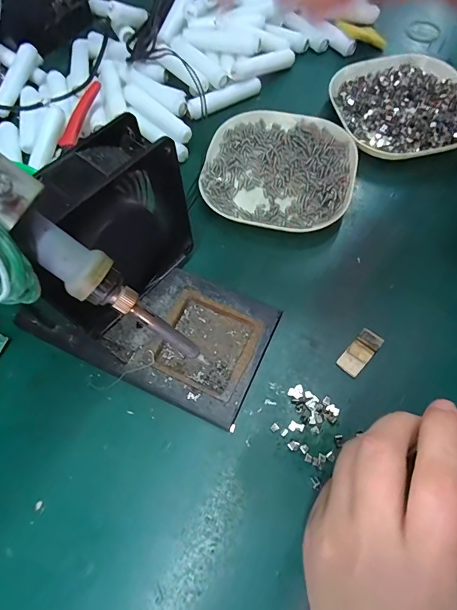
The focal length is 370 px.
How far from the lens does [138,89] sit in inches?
15.37

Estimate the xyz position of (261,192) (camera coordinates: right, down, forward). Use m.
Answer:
(0.033, -0.111, 0.361)

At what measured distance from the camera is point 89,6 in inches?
19.13

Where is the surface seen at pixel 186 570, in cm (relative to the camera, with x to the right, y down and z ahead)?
(-2.7, 17.1, 23.9)

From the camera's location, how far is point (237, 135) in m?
0.381

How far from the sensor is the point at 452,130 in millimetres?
367

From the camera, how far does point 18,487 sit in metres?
0.264

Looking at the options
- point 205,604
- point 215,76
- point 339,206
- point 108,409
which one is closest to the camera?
point 205,604

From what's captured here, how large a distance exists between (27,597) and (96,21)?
0.629m

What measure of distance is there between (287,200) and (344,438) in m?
0.217

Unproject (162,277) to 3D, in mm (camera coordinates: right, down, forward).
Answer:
(-57, -23, 315)

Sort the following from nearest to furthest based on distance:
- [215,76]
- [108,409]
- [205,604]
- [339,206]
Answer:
[205,604], [108,409], [339,206], [215,76]

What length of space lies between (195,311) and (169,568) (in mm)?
179

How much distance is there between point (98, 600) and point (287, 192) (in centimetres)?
35.0

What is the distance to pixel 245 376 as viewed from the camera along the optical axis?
0.277 meters

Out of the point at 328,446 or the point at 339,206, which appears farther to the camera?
the point at 339,206

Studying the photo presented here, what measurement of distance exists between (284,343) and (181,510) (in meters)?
0.142

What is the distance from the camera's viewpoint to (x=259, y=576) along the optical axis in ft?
0.778

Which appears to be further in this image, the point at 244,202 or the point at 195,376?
the point at 244,202

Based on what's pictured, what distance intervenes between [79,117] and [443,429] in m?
0.408

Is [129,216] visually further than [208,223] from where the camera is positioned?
No

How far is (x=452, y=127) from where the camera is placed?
36.8 centimetres

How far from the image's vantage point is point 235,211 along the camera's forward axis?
1.140ft
